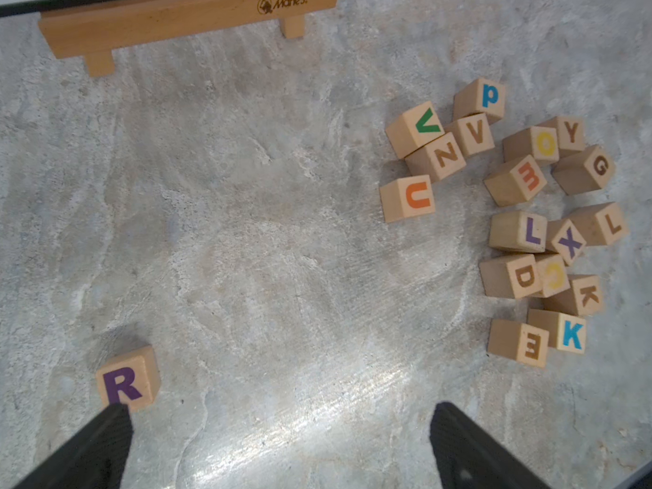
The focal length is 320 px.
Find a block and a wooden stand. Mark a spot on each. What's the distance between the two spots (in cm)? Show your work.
Block: at (127, 378), depth ≈ 19.7 cm
Wooden stand: at (93, 28), depth ≈ 18.8 cm
Offset across the image ≈ 19.9 cm
Depth offset = 19.7 - 18.8 = 0.9 cm
Total distance = √(offset across the image² + depth offset²) = √(19.9² + 0.9²) = 19.9 cm
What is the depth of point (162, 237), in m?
0.237
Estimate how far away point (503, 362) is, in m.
0.289
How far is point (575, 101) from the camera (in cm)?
33.6
